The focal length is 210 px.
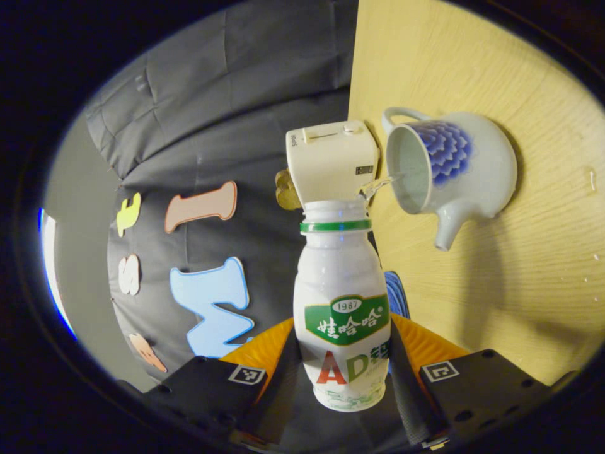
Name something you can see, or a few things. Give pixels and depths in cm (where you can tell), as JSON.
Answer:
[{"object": "white water bottle", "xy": [342, 302]}, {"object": "lidless teapot", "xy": [449, 167], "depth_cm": 8.8}, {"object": "counter", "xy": [553, 265]}]

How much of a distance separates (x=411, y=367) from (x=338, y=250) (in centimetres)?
7.5

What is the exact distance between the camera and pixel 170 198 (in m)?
0.681

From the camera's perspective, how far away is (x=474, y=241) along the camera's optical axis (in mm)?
150

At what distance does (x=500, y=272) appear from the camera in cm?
11.1

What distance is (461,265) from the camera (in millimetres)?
176

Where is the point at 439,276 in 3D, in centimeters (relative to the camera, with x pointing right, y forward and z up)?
(19.3, 23.1, -8.2)

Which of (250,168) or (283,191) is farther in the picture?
(250,168)

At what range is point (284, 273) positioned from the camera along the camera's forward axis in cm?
50.8

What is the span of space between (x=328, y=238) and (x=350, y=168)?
0.267m

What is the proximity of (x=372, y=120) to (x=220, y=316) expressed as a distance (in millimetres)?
664

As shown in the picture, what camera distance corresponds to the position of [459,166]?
0.087 meters

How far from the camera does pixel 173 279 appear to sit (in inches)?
22.29

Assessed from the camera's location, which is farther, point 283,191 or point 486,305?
point 283,191

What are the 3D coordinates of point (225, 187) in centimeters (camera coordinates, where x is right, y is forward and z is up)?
(-25.9, 62.8, 14.6)

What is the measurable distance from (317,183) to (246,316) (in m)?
0.424

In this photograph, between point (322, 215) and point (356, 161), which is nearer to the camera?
point (322, 215)

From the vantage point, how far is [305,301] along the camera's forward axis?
0.312 feet
